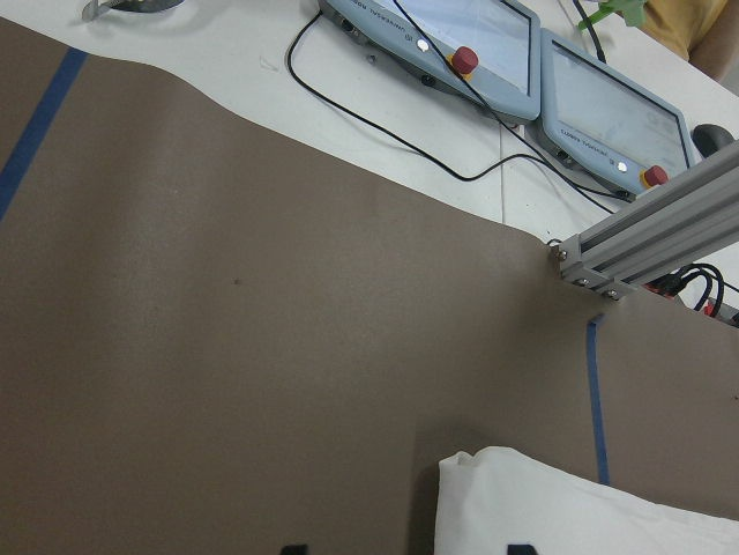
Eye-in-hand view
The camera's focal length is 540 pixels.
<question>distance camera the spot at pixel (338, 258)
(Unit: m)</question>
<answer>0.342 m</answer>
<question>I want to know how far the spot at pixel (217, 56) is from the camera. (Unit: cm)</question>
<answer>49.7 cm</answer>
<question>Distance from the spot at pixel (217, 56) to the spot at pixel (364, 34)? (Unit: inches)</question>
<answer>6.6 in</answer>
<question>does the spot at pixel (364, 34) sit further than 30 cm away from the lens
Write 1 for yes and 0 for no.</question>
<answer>1</answer>
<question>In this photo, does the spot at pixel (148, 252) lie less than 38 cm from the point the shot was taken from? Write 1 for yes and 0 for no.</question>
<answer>1</answer>
